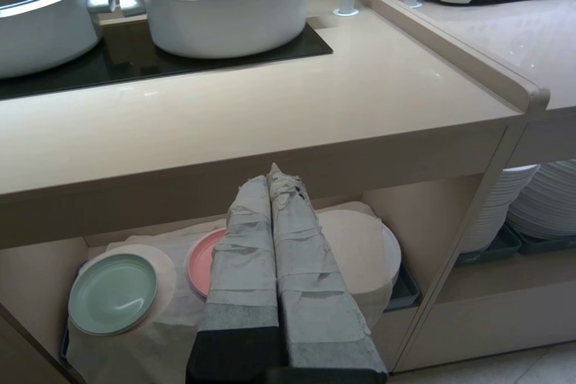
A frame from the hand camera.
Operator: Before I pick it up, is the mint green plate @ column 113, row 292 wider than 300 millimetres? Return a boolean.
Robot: False
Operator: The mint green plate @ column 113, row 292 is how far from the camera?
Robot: 78.6 centimetres.
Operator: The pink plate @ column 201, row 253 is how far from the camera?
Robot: 83.8 centimetres.
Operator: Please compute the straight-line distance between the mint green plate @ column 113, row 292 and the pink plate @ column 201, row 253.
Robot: 20.8 centimetres.
